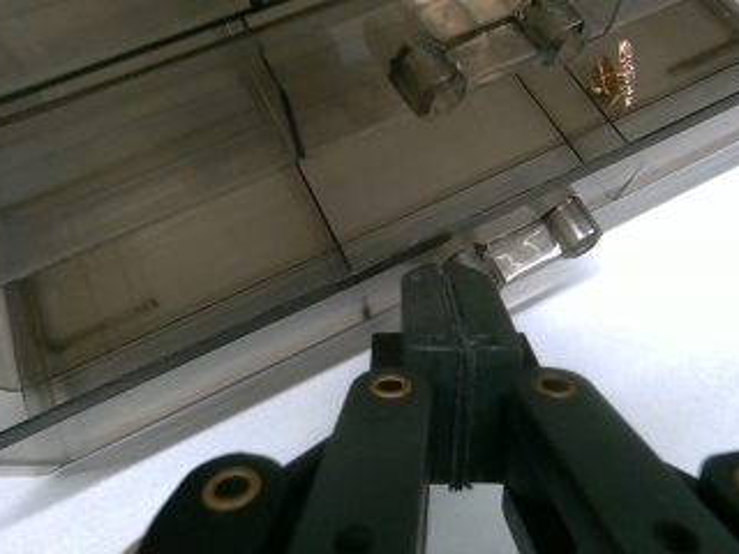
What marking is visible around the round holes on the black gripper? The holes are encircled by brass-coloured rings.
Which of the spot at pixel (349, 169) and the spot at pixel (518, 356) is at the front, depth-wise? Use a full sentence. Of the spot at pixel (349, 169) and the spot at pixel (518, 356), the camera is closer to the spot at pixel (518, 356).
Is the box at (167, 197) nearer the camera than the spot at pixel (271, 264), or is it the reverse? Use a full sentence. Between the box at (167, 197) and the spot at pixel (271, 264), the one more in the foreground is the box at (167, 197).
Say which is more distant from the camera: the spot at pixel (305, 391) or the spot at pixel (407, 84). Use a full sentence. Between the spot at pixel (407, 84) and the spot at pixel (305, 391), the one that lies farther from the camera is the spot at pixel (305, 391).
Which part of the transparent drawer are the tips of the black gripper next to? The gripper tips are next to the handle on the front of the drawer.
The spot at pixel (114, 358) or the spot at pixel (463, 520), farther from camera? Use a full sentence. Of the spot at pixel (114, 358) and the spot at pixel (463, 520), the camera is farther from the spot at pixel (114, 358).
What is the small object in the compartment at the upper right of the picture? A shiny, gold-coloured ornament
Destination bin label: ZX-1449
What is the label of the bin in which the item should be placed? The item should be placed in the bin labelled ZX-1449.
